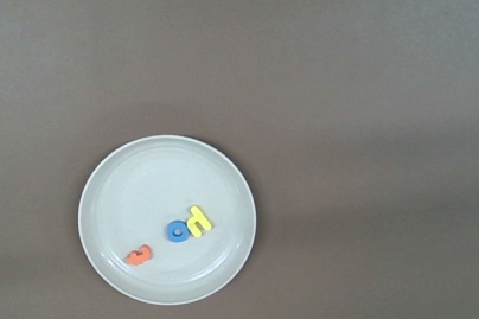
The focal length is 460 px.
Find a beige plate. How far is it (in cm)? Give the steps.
Location: (107, 256)
Edges: (77, 220), (256, 220)
Size in the image = 256 - 77 = 179 px
Physical size ≈ 19.9 cm
Depth = focal length * physical size / size in the image = 460 * 19.9 / 179 = 51.1 cm
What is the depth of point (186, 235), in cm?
53.3
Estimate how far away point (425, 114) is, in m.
0.505
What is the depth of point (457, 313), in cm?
56.1
